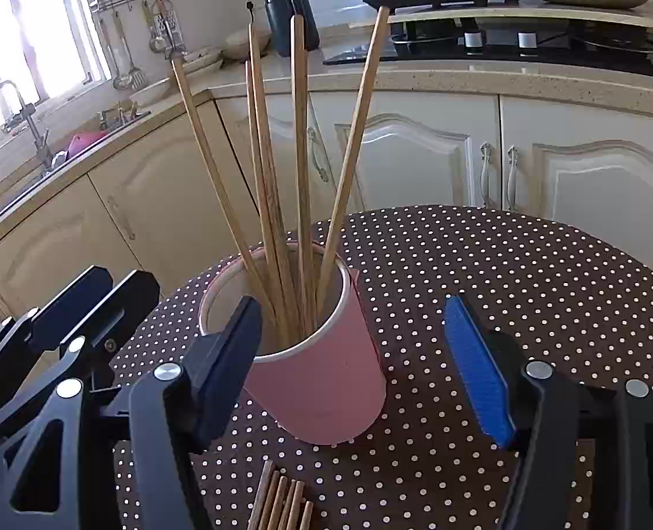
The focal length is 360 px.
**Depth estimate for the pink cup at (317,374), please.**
Around 16.4 cm

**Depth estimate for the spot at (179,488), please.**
Around 5.2 cm

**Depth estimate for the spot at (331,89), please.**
Around 64.9 cm

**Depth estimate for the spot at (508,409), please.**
Around 7.1 cm

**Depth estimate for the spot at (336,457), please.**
Around 21.2 cm

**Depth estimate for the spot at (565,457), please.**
Around 5.1 cm

